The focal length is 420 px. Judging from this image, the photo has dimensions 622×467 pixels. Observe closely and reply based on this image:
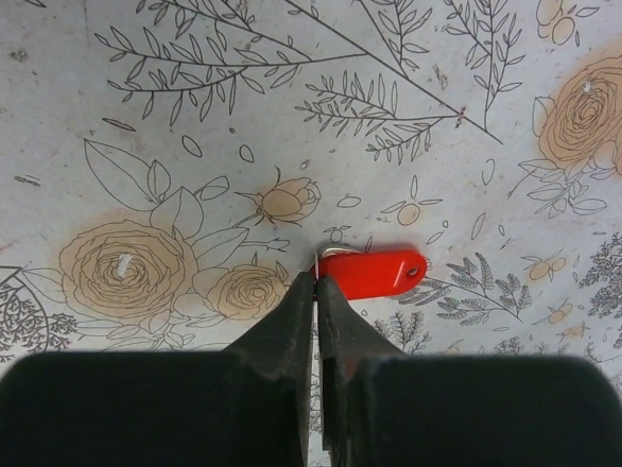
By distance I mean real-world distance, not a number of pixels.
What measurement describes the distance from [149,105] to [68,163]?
0.086 ft

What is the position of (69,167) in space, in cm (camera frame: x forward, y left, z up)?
(10.9, 6.3, 1.7)

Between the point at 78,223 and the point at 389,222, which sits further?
the point at 389,222

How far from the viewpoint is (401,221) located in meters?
0.153

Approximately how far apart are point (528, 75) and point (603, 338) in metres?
0.204

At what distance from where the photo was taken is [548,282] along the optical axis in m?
0.204

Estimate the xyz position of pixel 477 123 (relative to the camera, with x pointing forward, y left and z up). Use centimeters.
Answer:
(13.8, -5.6, 3.7)

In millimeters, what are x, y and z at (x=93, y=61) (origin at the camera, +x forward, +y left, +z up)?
(97, 51, 41)

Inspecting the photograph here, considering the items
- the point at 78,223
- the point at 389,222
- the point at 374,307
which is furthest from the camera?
the point at 374,307

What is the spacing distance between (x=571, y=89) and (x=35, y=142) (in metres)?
0.167

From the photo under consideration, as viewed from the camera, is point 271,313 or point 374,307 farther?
point 374,307

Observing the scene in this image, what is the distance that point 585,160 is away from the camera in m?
0.164

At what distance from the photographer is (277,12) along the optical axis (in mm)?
103

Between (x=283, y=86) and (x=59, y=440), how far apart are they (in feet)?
0.329

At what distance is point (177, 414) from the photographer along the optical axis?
0.103 ft

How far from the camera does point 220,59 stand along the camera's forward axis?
0.345 ft

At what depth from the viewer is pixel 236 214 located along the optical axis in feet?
0.431

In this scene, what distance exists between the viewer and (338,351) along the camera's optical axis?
3.15 inches

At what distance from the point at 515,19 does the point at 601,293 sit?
0.571 ft

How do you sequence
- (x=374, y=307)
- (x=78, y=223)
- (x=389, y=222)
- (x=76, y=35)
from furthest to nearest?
(x=374, y=307), (x=389, y=222), (x=78, y=223), (x=76, y=35)

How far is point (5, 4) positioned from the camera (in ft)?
0.287

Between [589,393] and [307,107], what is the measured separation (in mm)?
102

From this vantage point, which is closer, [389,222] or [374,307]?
[389,222]
